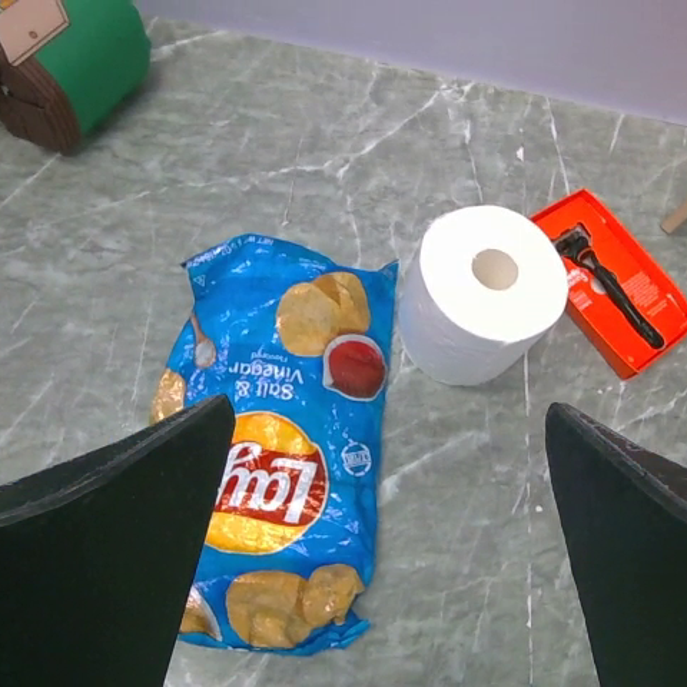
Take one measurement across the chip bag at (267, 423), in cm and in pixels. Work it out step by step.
Actual size ≈ 28.4 cm
Opposite edges: (250, 648), (282, 241)
Apparent size = √((282 - 250)² + (648 - 241)²) = 408 px
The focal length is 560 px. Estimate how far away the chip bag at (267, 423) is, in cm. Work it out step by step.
Distance from the camera = focal length · actual size / apparent size = 560 · 28.4 / 408 = 39.0 cm
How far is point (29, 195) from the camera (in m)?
0.463
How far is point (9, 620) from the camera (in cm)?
6.8
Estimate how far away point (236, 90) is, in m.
0.544
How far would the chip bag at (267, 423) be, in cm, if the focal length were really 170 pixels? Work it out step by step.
Distance from the camera = focal length · actual size / apparent size = 170 · 28.4 / 408 = 11.8 cm
